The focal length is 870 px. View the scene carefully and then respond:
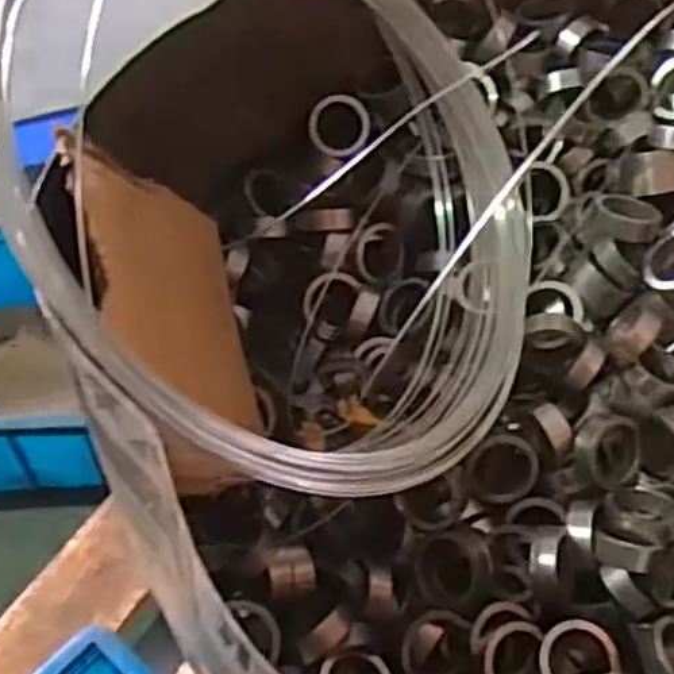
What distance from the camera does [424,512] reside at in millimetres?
538

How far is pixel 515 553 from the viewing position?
1.764 feet

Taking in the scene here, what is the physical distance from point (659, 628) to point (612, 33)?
0.412m

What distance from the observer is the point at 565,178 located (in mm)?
624

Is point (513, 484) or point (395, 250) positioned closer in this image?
point (513, 484)

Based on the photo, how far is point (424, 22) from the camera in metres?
0.590

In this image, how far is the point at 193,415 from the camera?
39.7 centimetres

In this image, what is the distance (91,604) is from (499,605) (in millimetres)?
416

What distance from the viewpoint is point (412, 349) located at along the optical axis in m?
0.585

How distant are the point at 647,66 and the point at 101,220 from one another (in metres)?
0.409

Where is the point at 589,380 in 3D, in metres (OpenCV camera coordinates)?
(0.159, 0.027, 0.540)

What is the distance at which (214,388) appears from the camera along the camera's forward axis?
52.7 cm

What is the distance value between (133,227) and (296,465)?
14.9cm

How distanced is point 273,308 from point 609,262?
24.8 cm

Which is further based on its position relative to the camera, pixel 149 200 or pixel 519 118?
pixel 519 118

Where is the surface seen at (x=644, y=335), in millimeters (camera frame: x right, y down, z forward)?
(191, -1, 530)

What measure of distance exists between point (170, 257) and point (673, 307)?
324 mm

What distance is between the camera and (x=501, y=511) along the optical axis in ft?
1.783

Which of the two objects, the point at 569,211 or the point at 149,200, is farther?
the point at 569,211

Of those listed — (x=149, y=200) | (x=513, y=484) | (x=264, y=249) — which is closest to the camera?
(x=149, y=200)

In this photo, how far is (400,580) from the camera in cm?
53.0

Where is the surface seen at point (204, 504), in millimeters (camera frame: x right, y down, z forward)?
(-75, 95, 504)

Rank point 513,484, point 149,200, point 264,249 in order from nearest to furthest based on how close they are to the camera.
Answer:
point 149,200 < point 513,484 < point 264,249
